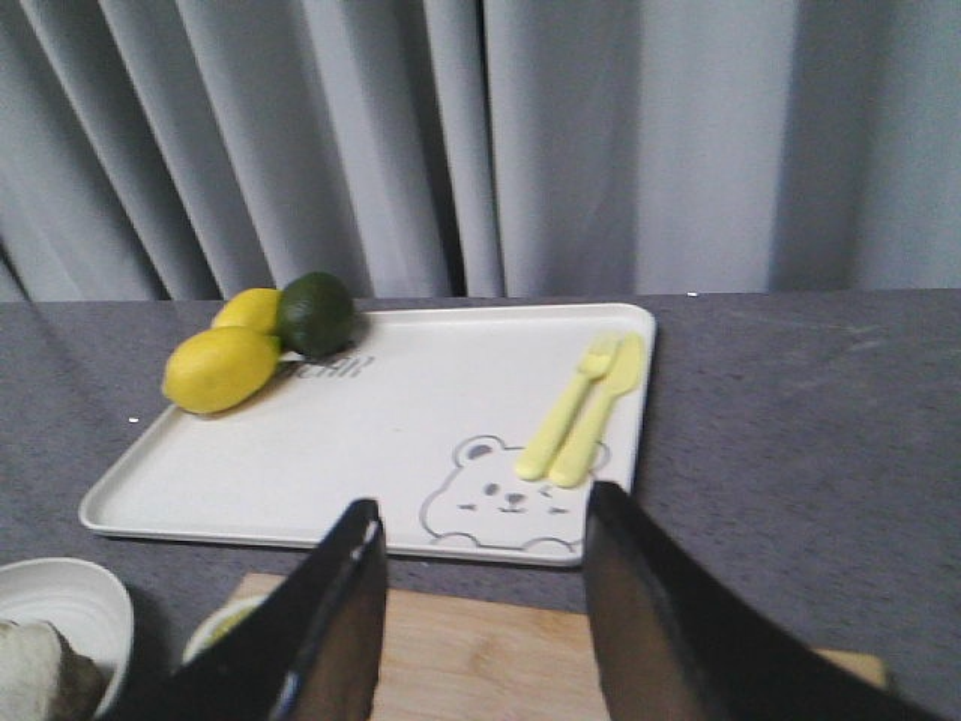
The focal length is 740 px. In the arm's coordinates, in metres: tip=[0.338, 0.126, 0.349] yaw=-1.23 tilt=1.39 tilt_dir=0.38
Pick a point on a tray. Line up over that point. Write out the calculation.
Tray: pixel (391, 422)
Where the gripper would land: below the picture
Offset right in the picture ~ -0.121 m
Offset up in the picture ~ 0.353 m
Picture right, in the arm's axes = (cos(yaw), sin(yaw)) = (cos(-1.23), sin(-1.23)) = (0.334, -0.942)
Picture up, in the arm's axes = (-sin(yaw), cos(yaw)) = (0.942, 0.334)
Move = offset right * picture right + offset up * picture up = -0.121 * (0.334, -0.942) + 0.353 * (0.942, 0.334) = (0.292, 0.232) m
New position = tip + move = (0.338, 0.126) + (0.292, 0.232) = (0.630, 0.358) m
Distance to move = sqrt(0.292**2 + 0.232**2) = 0.373 m
Lined up before moving (within 0.02 m)? 0.373 >= 0.02, so no
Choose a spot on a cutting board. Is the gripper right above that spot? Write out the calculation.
Cutting board: pixel (496, 654)
Where the gripper would land: below the picture
Offset right in the picture ~ -0.045 m
Offset up in the picture ~ 0.143 m
Picture right, in the arm's axes = (cos(yaw), sin(yaw)) = (cos(-1.23), sin(-1.23)) = (0.334, -0.942)
Picture up, in the arm's axes = (-sin(yaw), cos(yaw)) = (0.942, 0.334)
Move = offset right * picture right + offset up * picture up = -0.045 * (0.334, -0.942) + 0.143 * (0.942, 0.334) = (0.120, 0.090) m
New position = tip + move = (0.338, 0.126) + (0.120, 0.090) = (0.458, 0.216) m
Distance to move = sqrt(0.120**2 + 0.090**2) = 0.150 m
Lined up (within 0.02 m)? 0.150 >= 0.02, so no
